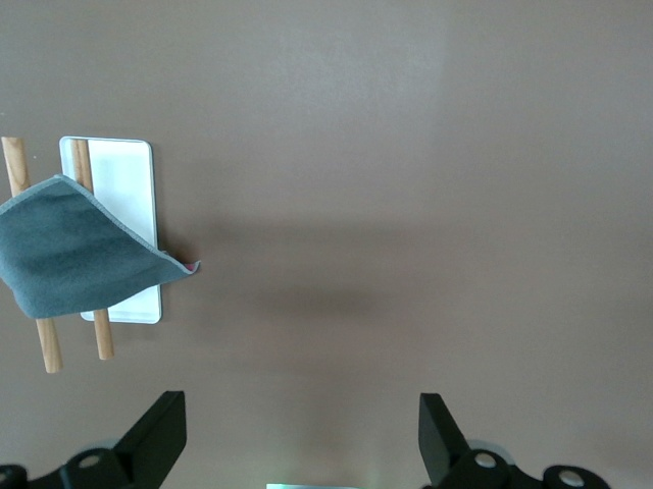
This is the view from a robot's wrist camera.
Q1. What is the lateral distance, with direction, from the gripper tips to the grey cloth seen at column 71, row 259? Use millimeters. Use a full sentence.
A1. Relative to the jaws, the side-to-side position of the grey cloth seen at column 71, row 259 is 243 mm left.

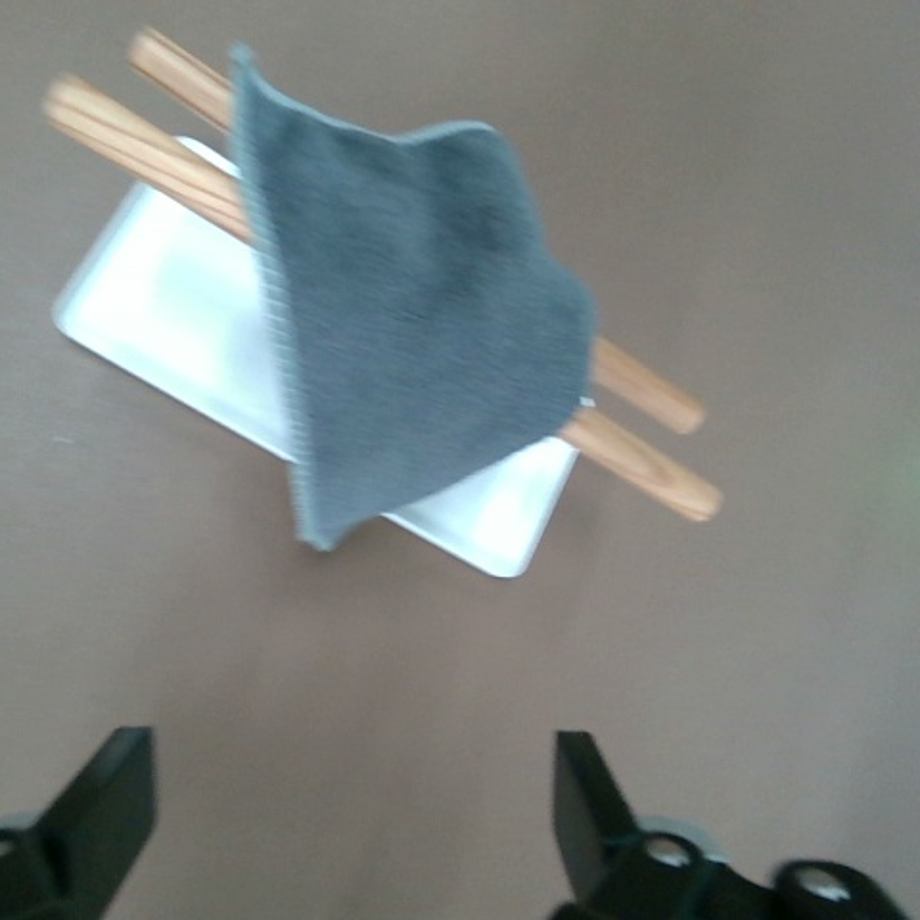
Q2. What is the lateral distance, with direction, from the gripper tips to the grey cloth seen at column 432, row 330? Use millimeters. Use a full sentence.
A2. Relative to the jaws, the side-to-side position of the grey cloth seen at column 432, row 330 is 19 mm right.

